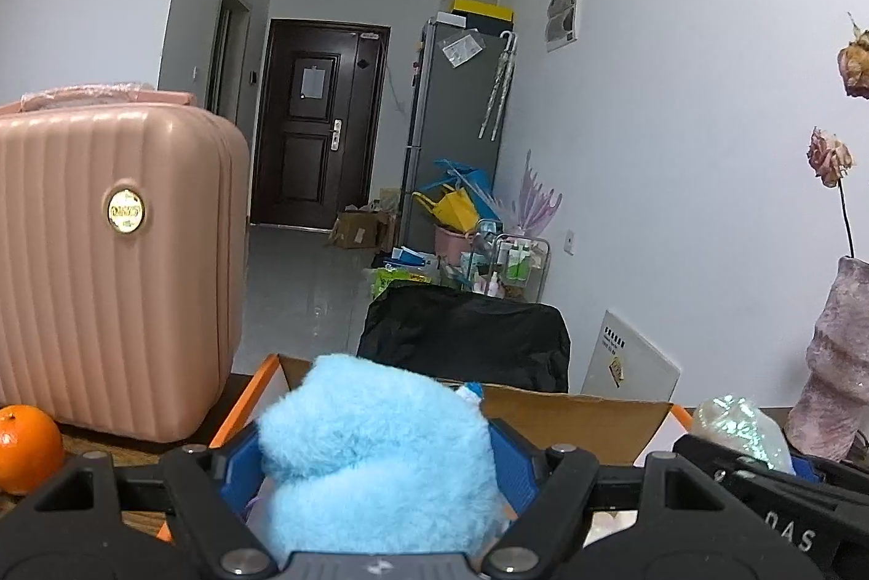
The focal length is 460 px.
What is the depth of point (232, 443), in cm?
11.8
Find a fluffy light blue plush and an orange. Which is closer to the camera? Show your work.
Fluffy light blue plush: pixel (378, 459), depth ~ 12.4 cm
Orange: pixel (23, 454), depth ~ 21.0 cm
Compare the depths: 12.4 < 21.0
Closer to the camera: fluffy light blue plush
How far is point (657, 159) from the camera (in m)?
1.082
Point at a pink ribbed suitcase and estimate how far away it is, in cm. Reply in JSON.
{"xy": [74, 236], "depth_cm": 23.0}
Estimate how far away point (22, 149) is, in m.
0.206
